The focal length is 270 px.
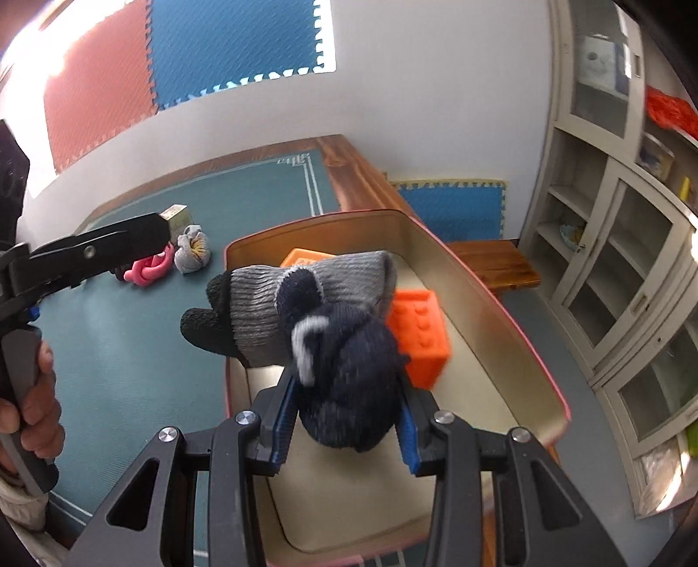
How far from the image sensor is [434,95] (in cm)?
68.1

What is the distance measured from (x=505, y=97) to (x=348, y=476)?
121.0 cm

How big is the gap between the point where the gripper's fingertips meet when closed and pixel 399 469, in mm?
82

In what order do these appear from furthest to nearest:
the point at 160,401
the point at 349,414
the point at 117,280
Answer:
the point at 117,280
the point at 160,401
the point at 349,414

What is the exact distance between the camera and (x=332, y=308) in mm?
104

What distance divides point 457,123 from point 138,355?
1.09 meters

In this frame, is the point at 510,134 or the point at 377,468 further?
the point at 510,134

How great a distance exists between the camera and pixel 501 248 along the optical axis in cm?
78.2

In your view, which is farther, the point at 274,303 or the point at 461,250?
the point at 461,250

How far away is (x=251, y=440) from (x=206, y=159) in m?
0.92

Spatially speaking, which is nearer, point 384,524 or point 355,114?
point 384,524

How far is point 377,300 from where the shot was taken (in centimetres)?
12.0

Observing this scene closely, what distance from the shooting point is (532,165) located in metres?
0.90

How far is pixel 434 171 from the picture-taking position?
89.9cm

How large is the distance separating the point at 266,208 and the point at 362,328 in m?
0.35

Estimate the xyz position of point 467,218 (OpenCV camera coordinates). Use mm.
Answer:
(528, -338, 1024)

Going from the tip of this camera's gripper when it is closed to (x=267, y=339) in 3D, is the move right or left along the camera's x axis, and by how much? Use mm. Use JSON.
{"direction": "left", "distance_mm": 35}

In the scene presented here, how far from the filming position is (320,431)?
0.09m

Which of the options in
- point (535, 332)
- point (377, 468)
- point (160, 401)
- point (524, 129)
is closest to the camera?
point (377, 468)

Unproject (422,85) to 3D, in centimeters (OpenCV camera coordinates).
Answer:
(26.4, -70.4, 65.3)

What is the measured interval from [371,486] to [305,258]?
16.6cm

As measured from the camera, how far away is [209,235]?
35.6cm

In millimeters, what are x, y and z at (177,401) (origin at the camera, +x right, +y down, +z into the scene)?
(-139, 87, 182)

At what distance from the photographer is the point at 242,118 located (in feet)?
2.15

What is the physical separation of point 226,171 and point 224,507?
27.64 inches

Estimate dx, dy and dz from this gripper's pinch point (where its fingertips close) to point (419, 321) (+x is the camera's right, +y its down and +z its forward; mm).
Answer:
(46, -22, 31)

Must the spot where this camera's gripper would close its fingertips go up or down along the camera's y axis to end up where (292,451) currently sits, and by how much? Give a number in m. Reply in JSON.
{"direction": "down", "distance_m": 0.066}
